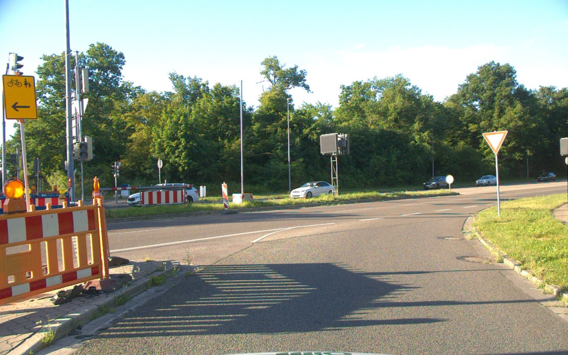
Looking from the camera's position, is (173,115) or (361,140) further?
(361,140)

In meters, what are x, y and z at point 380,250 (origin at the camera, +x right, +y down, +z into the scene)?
(1.94, 1.52, 10.03)

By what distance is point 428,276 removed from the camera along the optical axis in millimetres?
7434

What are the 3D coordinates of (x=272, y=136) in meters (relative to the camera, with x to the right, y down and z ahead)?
(-2.02, -4.50, 58.74)

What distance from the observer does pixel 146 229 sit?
49.2 feet

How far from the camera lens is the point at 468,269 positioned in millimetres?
7987

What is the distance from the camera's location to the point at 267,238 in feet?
38.7

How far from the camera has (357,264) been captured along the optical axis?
8371 millimetres

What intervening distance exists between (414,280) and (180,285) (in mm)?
3468

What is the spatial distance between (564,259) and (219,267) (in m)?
5.67

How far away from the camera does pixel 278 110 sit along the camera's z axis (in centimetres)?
6285

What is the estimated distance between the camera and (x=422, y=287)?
672cm

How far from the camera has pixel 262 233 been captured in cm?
1300

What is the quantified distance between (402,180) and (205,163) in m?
31.1

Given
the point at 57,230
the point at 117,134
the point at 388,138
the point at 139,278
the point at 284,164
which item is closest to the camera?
the point at 57,230

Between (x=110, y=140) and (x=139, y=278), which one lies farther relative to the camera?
(x=110, y=140)

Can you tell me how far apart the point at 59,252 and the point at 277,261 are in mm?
5091

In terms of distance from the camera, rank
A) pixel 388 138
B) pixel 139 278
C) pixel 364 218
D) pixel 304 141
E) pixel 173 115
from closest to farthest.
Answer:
pixel 139 278
pixel 364 218
pixel 173 115
pixel 304 141
pixel 388 138

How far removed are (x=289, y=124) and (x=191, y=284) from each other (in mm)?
55376

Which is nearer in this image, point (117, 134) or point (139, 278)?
point (139, 278)

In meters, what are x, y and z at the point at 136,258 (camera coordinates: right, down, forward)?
(-2.89, 1.53, 9.09)

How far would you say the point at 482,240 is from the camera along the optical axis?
11.6 meters

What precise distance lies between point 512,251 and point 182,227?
9.97 meters
